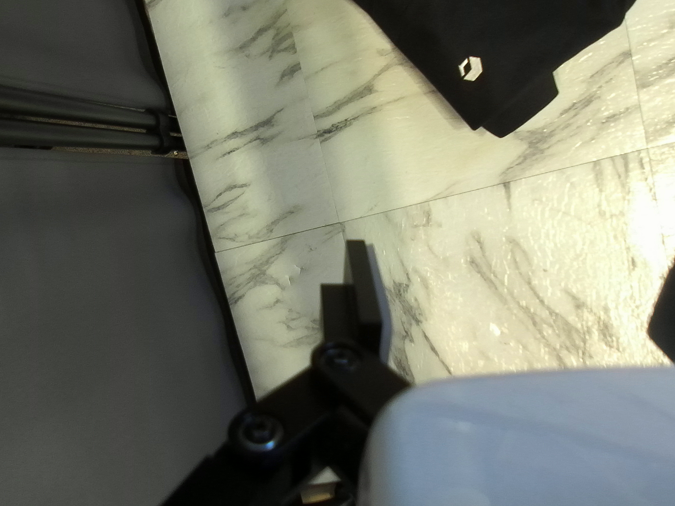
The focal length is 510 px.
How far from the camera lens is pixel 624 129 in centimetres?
51.1

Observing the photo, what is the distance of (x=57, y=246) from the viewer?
0.387m

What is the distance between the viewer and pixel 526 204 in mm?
536

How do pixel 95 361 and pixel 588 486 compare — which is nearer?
pixel 588 486

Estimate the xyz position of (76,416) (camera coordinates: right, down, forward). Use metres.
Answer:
(-0.199, 0.125, 0.370)

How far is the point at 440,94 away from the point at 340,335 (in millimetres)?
467

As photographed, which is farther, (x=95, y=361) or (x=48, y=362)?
(x=95, y=361)

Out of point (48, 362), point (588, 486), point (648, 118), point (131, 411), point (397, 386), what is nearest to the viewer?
point (588, 486)

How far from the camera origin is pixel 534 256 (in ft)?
1.779

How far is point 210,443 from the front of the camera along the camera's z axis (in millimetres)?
533

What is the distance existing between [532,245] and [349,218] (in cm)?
19.3

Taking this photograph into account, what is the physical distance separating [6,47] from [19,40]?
0.019 metres

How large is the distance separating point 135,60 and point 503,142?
1.315ft

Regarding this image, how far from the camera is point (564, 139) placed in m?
0.521

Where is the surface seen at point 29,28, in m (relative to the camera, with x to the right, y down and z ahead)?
(-0.254, -0.185, 0.406)

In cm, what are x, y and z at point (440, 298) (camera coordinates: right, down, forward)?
(11.2, 5.0, 56.5)

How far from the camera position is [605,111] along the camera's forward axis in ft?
1.677

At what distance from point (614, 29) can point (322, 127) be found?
11.45 inches

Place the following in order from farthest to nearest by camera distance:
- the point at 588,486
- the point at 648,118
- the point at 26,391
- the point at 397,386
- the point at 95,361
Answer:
the point at 648,118 → the point at 95,361 → the point at 26,391 → the point at 397,386 → the point at 588,486

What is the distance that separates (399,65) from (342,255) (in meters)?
0.209

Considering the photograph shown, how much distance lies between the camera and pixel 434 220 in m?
0.553

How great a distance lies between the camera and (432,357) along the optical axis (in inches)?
22.69

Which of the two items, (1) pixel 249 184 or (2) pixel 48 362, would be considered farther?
(1) pixel 249 184
